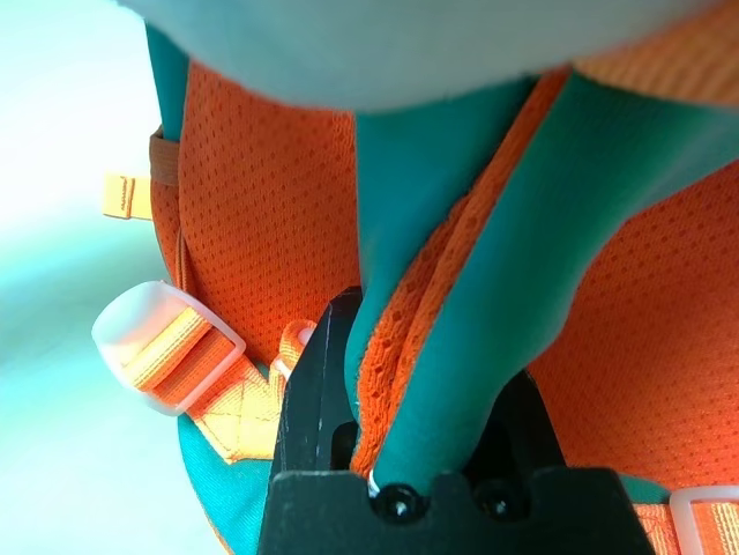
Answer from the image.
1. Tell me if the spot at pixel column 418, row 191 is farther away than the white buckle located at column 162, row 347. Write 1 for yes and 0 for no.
0
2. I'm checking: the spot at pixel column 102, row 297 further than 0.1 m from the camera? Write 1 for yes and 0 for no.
1
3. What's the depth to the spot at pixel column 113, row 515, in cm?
15.9 cm
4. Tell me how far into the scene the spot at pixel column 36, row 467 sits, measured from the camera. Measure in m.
0.171 m
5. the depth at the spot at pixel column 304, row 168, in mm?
109 mm
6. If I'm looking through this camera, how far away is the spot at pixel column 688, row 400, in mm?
103 mm
